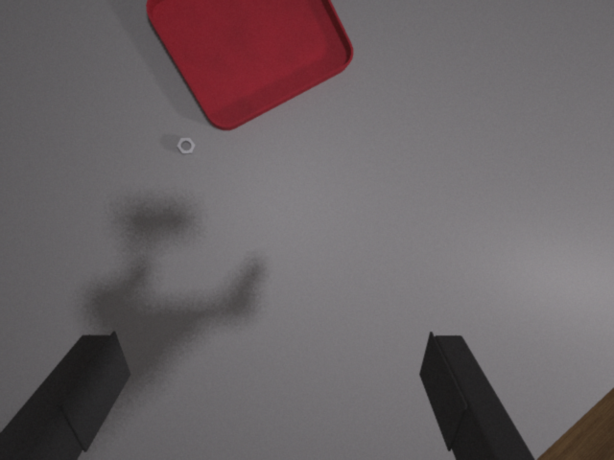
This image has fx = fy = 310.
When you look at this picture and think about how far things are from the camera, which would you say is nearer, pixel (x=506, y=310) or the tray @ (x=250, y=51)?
the tray @ (x=250, y=51)

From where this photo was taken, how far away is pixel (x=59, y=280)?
roughly 329 millimetres

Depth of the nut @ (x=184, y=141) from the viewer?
roughly 343 millimetres

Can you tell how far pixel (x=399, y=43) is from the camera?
roughly 398 millimetres

